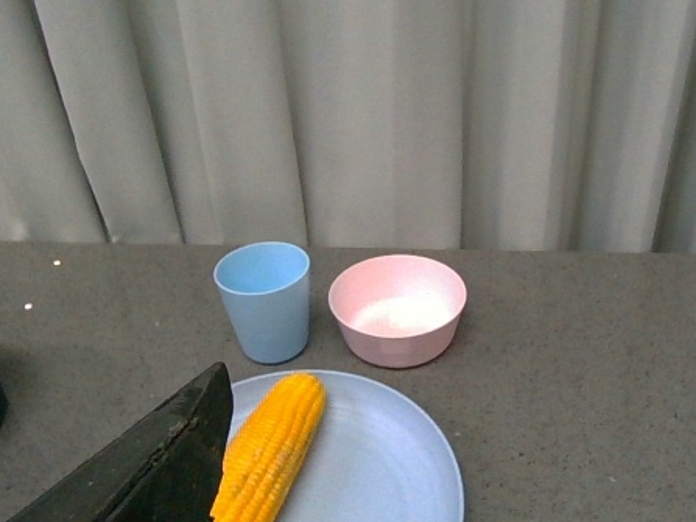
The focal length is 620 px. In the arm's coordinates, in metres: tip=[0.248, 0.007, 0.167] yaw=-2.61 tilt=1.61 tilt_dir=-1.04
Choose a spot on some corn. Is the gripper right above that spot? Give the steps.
Corn: at (265, 454)
Spot straight below the gripper: below the picture
Gap right in the picture ≈ -0.115 m
Gap up in the picture ≈ 0.201 m
Picture right, in the arm's axes = (cos(yaw), sin(yaw)) = (cos(-2.61), sin(-2.61)) = (-0.862, -0.507)
Picture up, in the arm's axes = (-sin(yaw), cos(yaw)) = (0.507, -0.862)
Move = gap right · picture right + gap up · picture up = -0.115 · (-0.862, -0.507) + 0.201 · (0.507, -0.862) = (0.201, -0.115) m
Target = tip + move = (0.248, 0.007) + (0.201, -0.115) = (0.449, -0.108) m
Length of the move = √(0.201² + (-0.115)²) = 0.232 m
Lined up (within 0.02 m)? 0.232 ≥ 0.02, so no
